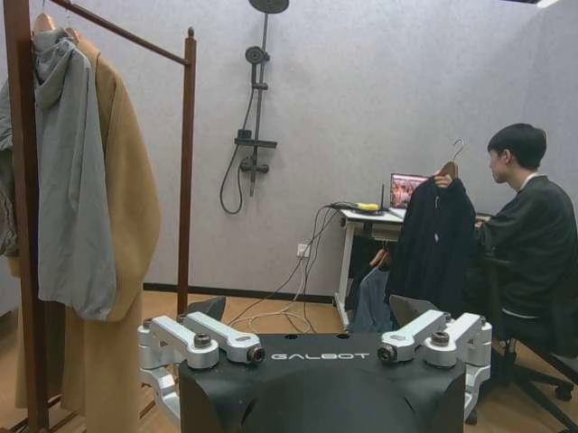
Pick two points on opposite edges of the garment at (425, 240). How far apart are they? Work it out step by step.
Real size ≈ 28.8 cm
Endpoints: (400, 236), (470, 248)
Size in the image = sqrt((470 - 400)^2 + (248 - 236)^2) = 71 px
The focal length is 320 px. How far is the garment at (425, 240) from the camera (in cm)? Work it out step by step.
Depth = focal length * real size / size in the image = 320 * 28.8 / 71 = 129.8 cm
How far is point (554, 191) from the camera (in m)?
1.203
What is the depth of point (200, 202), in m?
2.069
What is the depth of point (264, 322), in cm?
190.6
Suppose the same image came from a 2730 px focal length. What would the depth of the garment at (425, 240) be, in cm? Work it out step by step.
Depth = focal length * real size / size in the image = 2730 * 28.8 / 71 = 1107.4 cm
